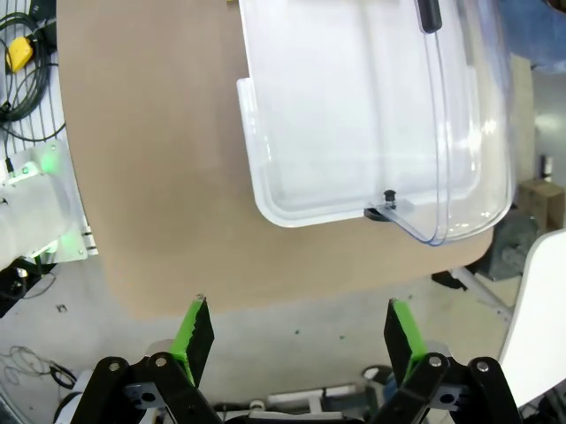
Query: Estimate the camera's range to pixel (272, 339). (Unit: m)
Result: 1.624m.
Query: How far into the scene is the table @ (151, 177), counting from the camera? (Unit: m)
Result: 0.381m.
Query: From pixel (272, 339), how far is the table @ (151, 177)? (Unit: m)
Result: 1.427m.
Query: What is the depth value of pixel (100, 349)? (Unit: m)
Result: 1.516m.
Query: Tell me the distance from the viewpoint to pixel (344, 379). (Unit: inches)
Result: 69.3in.
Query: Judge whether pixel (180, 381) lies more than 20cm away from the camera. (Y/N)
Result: N.
